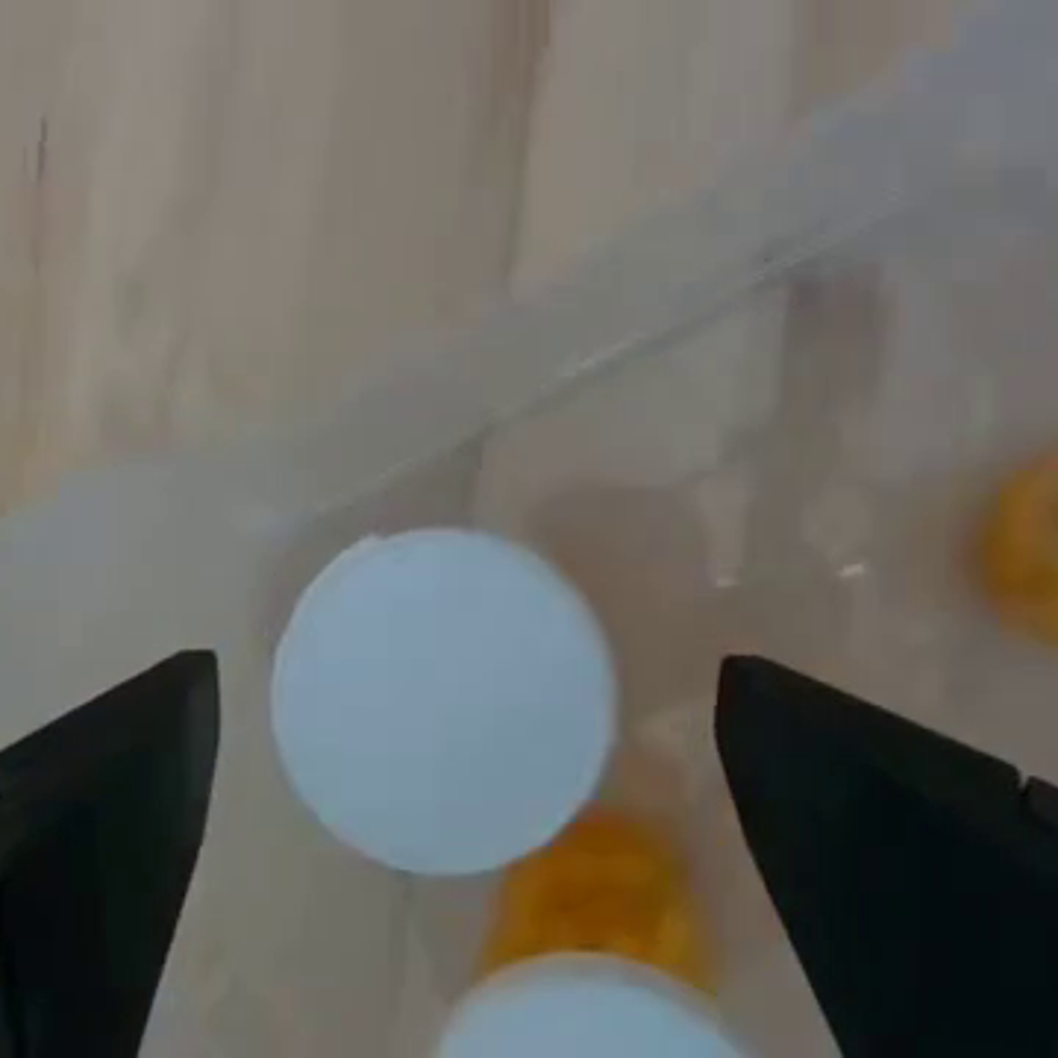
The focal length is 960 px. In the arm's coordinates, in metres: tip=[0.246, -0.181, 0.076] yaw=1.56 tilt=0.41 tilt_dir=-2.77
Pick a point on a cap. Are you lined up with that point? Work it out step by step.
Cap: pixel (580, 1009)
Where the gripper would land: (515, 643)
Error right in the image ~ 0.011 m
Error up in the image ~ -0.045 m
Image right, in the arm's axes = (cos(yaw), sin(yaw)) = (cos(1.56), sin(1.56)) = (0.011, 1.000)
Image up, in the arm's axes = (-sin(yaw), cos(yaw)) = (-1.000, 0.011)
Move = error right * image right + error up * image up = 0.011 * (0.011, 1.000) + (-0.045) * (-1.000, 0.011) = (0.045, 0.011) m
Goal = tip + move = (0.246, -0.181) + (0.045, 0.011) = (0.291, -0.170) m
Distance to move = sqrt(0.045**2 + 0.011**2) = 0.046 m
Lined up (within 0.02 m)? 0.046 >= 0.02, so no
